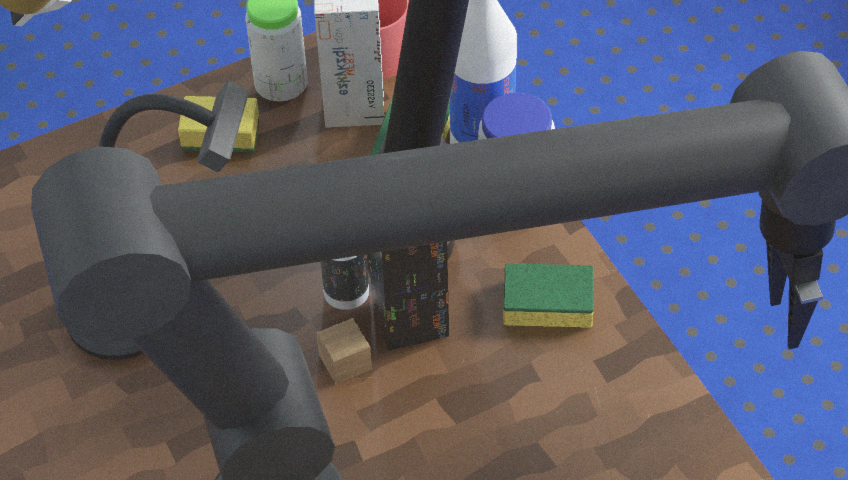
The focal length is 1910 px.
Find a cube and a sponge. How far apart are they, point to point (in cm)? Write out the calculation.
Cube: at (344, 351), depth ~ 202.5 cm
Sponge: at (548, 295), depth ~ 207.9 cm
Difference in the image plane ~ 22.8 cm
Depth difference = 207.9 - 202.5 = 5.4 cm
Distance = sqrt(difference in the image plane**2 + depth difference**2) = sqrt(22.8**2 + 5.4**2) = 23.4 cm
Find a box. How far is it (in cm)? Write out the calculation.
Pixel: (350, 62)
Edge pixels: (319, 64), (381, 60)
Span in the image = sqrt((381 - 319)**2 + (64 - 60)**2) = 62 px
True span ~ 7.2 cm
Distance from the camera = focal length * true span / span in the image = 1910 * 7.2 / 62 = 221.8 cm
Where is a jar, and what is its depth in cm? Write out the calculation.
Pixel: (276, 48)
Edge pixels: (250, 52), (303, 46)
Span in the image = sqrt((303 - 250)**2 + (52 - 46)**2) = 53 px
True span ~ 6.3 cm
Distance from the camera = focal length * true span / span in the image = 1910 * 6.3 / 53 = 227.0 cm
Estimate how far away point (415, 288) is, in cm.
200.4
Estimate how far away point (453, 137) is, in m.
2.220
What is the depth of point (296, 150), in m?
2.264
